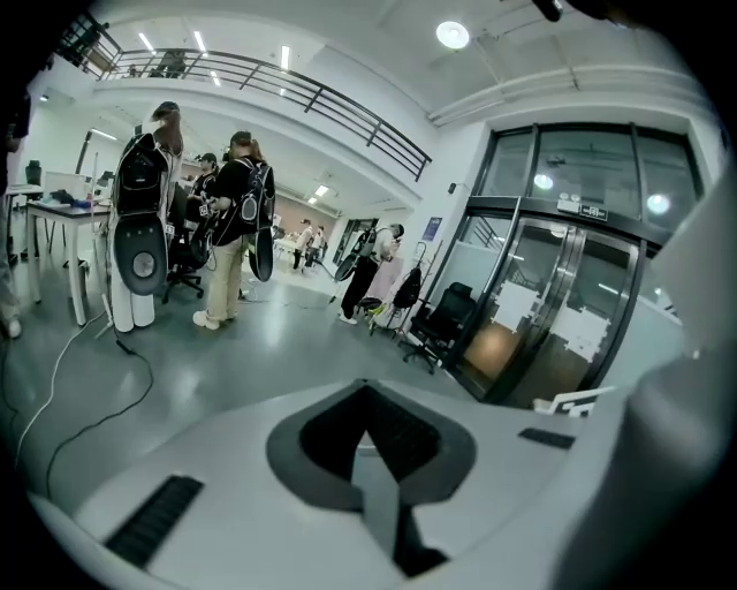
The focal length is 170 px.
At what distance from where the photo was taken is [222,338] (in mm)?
1131

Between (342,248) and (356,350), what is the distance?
421.2 centimetres

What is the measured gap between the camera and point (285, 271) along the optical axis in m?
3.785

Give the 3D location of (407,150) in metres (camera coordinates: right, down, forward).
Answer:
(0.749, -2.873, 2.821)

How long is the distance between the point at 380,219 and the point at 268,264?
3946mm

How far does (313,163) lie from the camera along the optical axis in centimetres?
289.5

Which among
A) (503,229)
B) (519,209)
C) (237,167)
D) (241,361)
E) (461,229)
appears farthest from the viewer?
(461,229)

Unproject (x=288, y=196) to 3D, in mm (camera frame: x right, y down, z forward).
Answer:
(-2465, -3014, 4614)

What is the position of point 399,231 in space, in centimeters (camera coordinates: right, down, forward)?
(42.3, -91.3, 237.2)

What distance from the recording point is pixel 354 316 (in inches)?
114.61

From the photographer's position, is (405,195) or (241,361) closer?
(241,361)

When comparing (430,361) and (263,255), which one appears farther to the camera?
(430,361)

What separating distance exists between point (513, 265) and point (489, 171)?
6.343 ft

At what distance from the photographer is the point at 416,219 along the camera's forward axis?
10.431 feet

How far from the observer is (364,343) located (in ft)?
7.030

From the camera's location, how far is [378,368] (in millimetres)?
1741

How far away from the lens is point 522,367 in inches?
63.88

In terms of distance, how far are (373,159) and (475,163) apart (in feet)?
5.916

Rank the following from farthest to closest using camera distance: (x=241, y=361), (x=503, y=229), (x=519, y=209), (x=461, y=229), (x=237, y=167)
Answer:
(x=461, y=229), (x=503, y=229), (x=519, y=209), (x=241, y=361), (x=237, y=167)

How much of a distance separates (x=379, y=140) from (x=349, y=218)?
3.035 metres

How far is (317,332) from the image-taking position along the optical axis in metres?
1.929

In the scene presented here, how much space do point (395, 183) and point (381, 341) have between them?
2.827 meters

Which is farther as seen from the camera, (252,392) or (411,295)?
(411,295)
